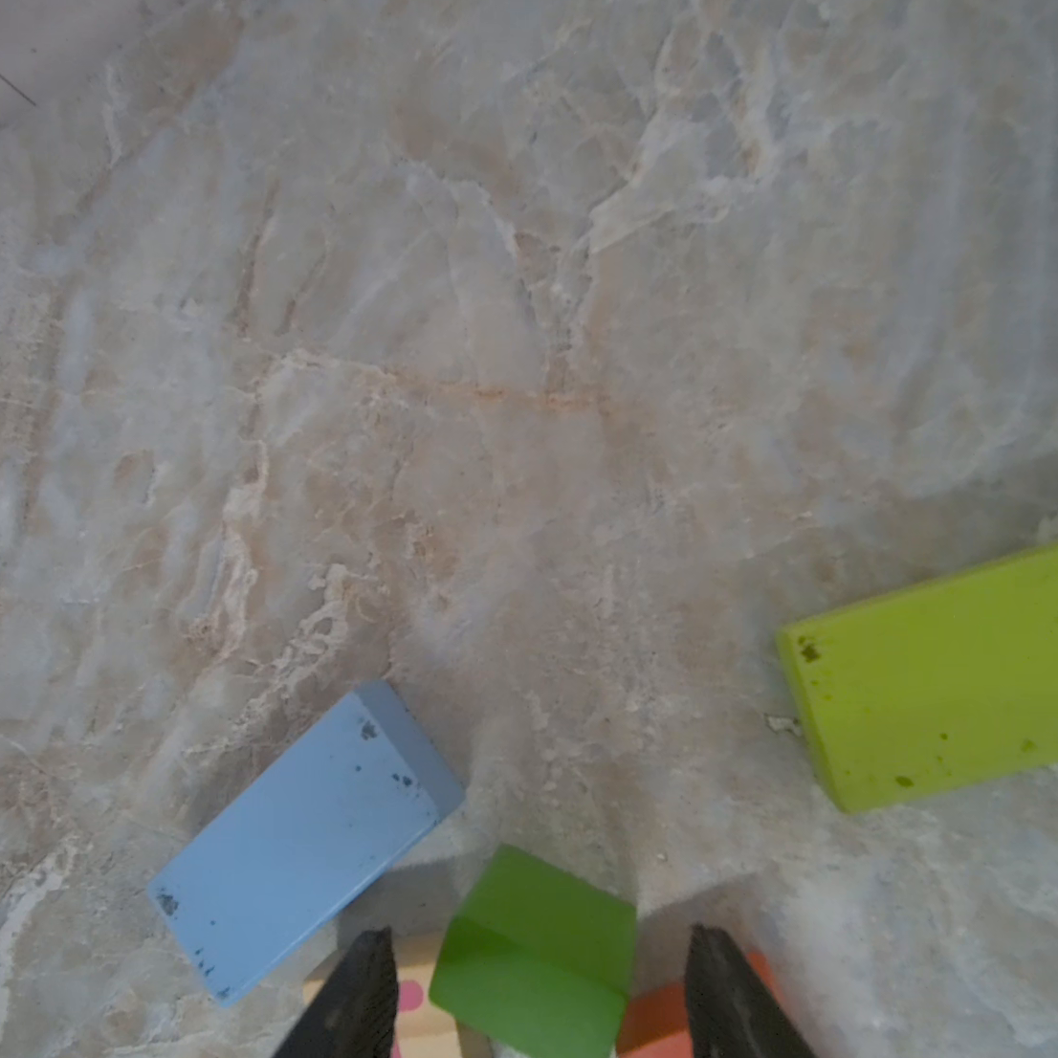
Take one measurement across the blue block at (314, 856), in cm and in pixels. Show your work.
Real span: about 2.9 cm
Endpoints: (251, 784), (352, 899)
Span in pixels = sqrt((352 - 251)^2 + (899 - 784)^2) = 153 px
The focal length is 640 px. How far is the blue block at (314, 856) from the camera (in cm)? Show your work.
Distance from the camera = focal length * real span / span in pixels = 640 * 2.9 / 153 = 12.1 cm
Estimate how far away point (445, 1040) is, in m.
0.12
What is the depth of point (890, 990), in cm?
11.8
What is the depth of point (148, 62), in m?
0.15
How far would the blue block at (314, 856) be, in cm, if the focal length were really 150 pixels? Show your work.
Distance from the camera = focal length * real span / span in pixels = 150 * 2.9 / 153 = 2.8 cm
